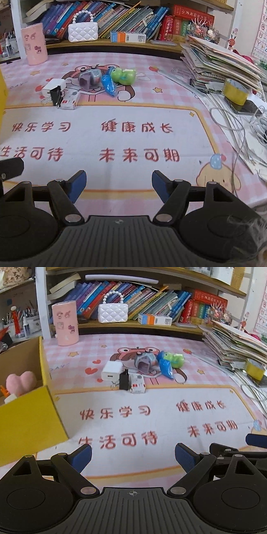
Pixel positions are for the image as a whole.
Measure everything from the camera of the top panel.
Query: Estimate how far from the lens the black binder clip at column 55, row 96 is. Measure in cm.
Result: ~29.6 centimeters
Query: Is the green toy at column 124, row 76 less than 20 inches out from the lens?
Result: yes
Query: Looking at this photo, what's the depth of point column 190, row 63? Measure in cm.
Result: ~49.8 centimeters
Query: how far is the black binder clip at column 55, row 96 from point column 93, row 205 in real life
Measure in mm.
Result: ~236 millimeters
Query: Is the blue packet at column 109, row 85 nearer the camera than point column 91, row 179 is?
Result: no
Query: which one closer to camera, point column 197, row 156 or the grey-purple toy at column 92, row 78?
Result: point column 197, row 156
